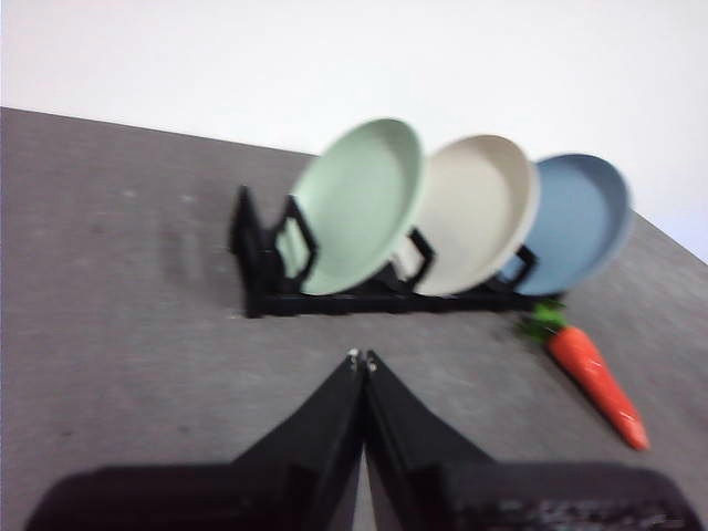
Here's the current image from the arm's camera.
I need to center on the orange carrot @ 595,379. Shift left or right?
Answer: Pretty sure it's right.
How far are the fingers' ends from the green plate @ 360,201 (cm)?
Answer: roughly 41.5 centimeters
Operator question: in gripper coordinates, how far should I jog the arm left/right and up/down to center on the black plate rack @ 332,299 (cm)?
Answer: It's 3.0 centimeters to the left and 13.6 centimeters down in the gripper's frame.
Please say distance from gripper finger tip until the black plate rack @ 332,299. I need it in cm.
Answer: Something like 37.3 centimeters.
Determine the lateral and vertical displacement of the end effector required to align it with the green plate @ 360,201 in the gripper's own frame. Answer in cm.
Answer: The in-plane displacement from the gripper axis to the green plate @ 360,201 amounts to 0.2 centimeters to the left and 5.2 centimeters down.
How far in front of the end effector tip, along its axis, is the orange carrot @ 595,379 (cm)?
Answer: Close to 32.0 centimeters.
